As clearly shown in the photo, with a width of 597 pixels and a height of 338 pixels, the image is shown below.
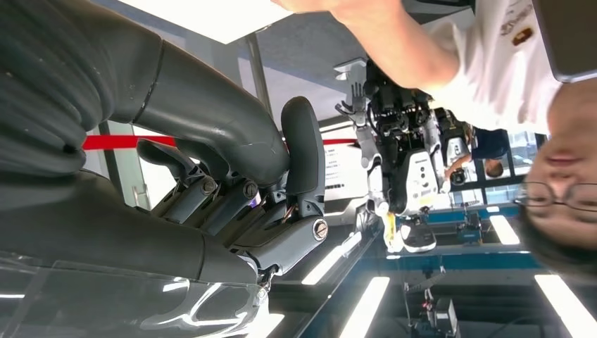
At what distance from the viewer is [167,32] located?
6.343 feet

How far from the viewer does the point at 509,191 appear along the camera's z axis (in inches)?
282.47
